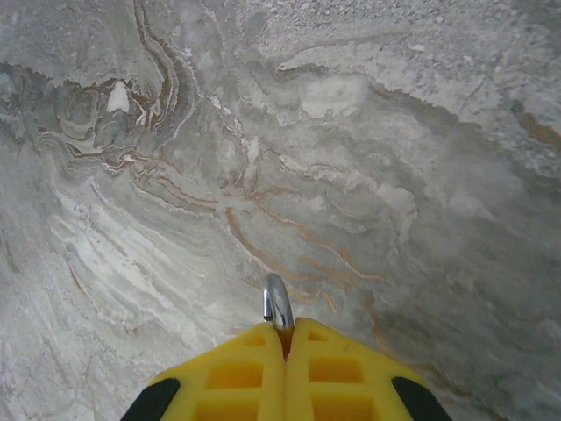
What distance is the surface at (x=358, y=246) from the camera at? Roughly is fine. Approximately 113 millimeters.
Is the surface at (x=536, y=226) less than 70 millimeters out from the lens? Nope.
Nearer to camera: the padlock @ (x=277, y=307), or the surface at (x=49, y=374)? The padlock @ (x=277, y=307).
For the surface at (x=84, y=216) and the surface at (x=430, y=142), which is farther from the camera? The surface at (x=84, y=216).
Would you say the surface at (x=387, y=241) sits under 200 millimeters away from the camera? Yep.
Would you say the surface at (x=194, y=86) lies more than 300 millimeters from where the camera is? Nope.
